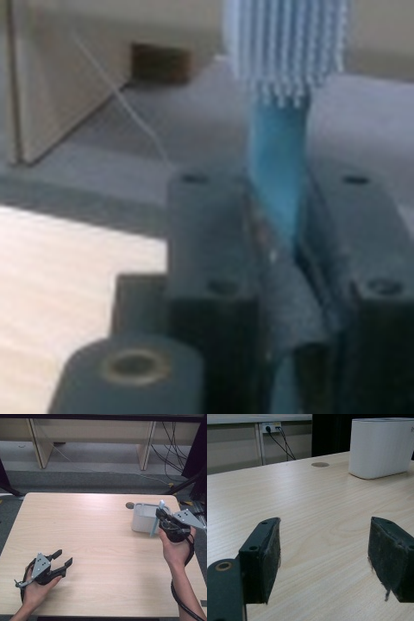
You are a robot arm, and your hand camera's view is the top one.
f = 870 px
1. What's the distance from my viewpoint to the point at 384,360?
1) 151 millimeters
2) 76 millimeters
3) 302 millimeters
2)
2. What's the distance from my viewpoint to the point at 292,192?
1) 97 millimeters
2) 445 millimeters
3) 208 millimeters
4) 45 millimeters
1)
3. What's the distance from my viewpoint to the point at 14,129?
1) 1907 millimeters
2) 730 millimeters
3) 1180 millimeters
1)
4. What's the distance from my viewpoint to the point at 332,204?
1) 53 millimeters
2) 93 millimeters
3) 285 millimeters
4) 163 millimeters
2)
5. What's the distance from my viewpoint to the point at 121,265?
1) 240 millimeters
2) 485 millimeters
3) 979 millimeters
2)
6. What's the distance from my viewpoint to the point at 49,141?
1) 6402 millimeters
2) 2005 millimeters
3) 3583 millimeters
2)
